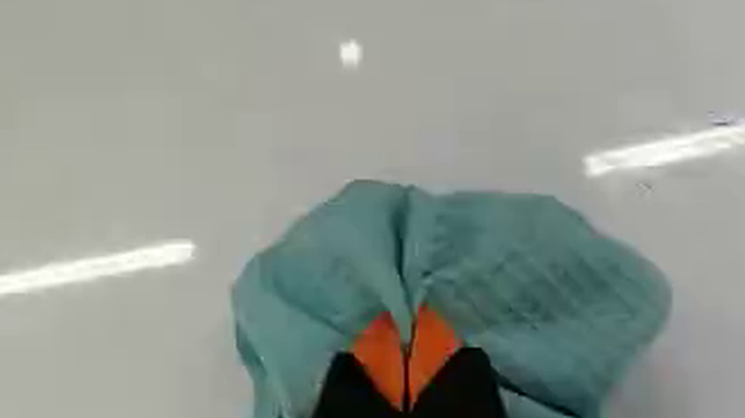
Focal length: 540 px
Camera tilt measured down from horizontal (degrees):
64
